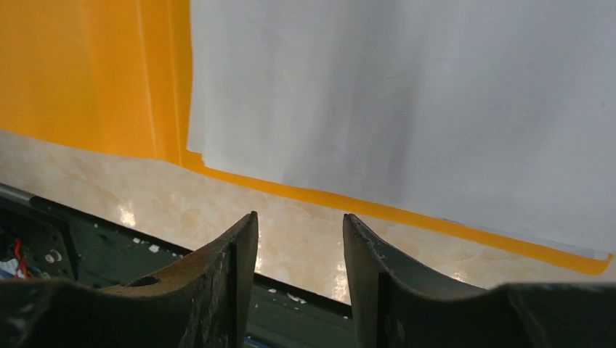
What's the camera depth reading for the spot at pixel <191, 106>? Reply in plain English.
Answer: The camera's distance to the spot at pixel <191, 106> comes out to 18.8 cm.
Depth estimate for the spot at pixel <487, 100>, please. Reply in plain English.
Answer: The image puts the spot at pixel <487, 100> at a depth of 13.5 cm.
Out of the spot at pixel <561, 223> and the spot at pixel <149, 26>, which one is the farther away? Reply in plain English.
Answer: Of the spot at pixel <561, 223> and the spot at pixel <149, 26>, the camera is farther from the spot at pixel <149, 26>.
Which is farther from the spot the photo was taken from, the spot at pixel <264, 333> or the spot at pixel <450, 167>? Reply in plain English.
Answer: Checking the spot at pixel <264, 333> against the spot at pixel <450, 167>, the farther from the camera turns out to be the spot at pixel <264, 333>.
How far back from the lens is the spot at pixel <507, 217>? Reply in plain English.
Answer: Relative to the camera, the spot at pixel <507, 217> sits at a depth of 15.1 cm.
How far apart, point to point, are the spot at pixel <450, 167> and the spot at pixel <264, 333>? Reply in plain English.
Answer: From the spot at pixel <450, 167> to the spot at pixel <264, 333> it is 19.4 cm.
